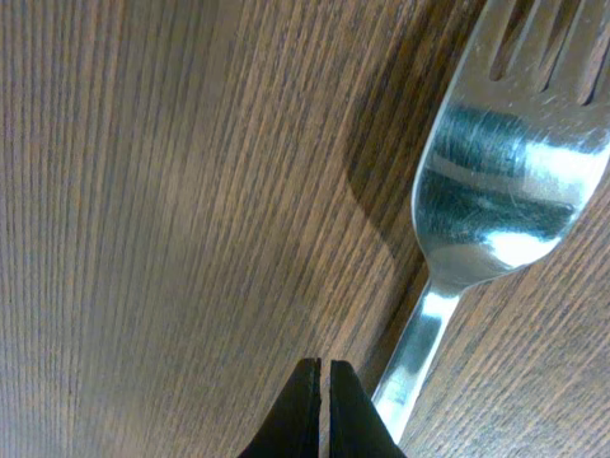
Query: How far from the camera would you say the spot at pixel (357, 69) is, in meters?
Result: It's roughly 0.082m from the lens.
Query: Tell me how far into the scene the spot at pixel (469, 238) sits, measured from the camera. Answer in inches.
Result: Approximately 3.0in.
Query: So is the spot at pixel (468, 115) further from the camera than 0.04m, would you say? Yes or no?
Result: Yes
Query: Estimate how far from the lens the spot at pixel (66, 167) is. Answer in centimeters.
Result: I'd say 11.3cm.
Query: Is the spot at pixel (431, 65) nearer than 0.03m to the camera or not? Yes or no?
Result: No
